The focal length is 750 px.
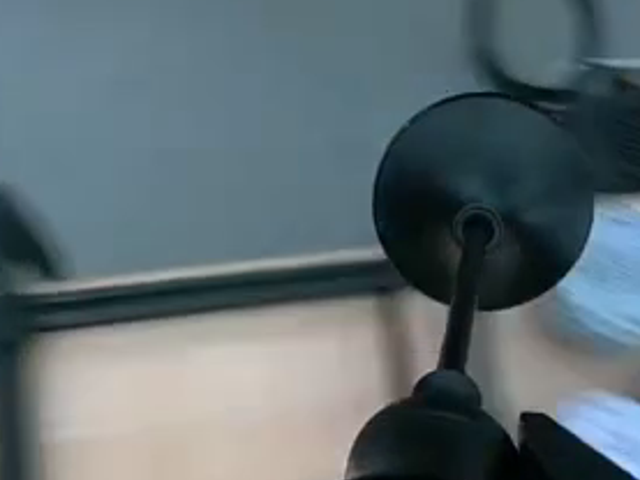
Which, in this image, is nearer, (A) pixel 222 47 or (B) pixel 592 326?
(B) pixel 592 326

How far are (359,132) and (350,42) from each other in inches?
7.75

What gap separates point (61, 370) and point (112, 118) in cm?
105.6

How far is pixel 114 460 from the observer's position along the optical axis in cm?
45.1

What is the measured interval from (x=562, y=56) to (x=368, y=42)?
397 mm

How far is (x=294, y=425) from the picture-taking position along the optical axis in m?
0.462

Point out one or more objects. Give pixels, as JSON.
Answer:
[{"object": "black candle stick holder", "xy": [467, 305]}, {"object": "round disc", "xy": [484, 195]}]

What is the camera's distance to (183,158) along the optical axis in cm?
143.1

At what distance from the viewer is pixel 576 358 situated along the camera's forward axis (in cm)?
33.2

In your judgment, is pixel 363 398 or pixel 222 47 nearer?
pixel 363 398

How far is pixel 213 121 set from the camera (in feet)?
4.790

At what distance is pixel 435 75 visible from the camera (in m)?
1.508

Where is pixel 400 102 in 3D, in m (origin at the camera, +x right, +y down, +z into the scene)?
(0.163, -0.266, 1.485)

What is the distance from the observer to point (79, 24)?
1527 mm

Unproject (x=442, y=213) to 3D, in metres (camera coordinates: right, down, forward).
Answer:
(0.029, -0.006, 0.173)

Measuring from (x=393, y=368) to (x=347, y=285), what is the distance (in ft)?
0.200

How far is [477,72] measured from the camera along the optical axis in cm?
151.4

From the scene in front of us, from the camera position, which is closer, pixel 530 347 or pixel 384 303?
pixel 530 347
